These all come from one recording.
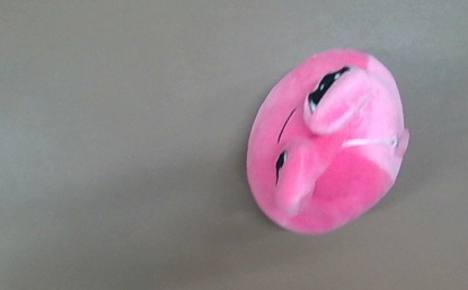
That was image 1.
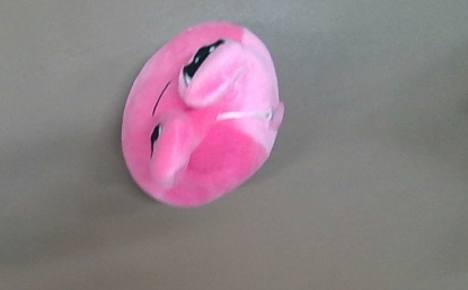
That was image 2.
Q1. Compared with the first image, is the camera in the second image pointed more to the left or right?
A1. right

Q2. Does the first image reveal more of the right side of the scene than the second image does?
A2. no

